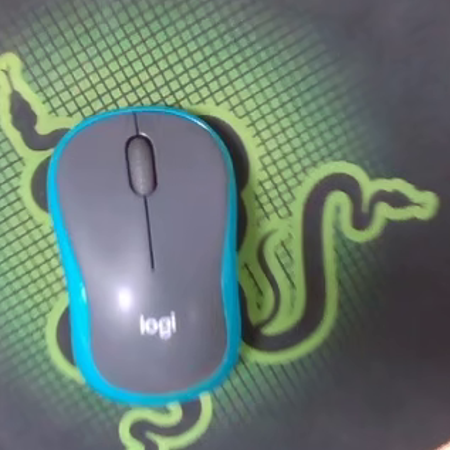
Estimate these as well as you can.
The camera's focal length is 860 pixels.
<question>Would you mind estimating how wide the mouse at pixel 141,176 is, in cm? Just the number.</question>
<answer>5.5</answer>
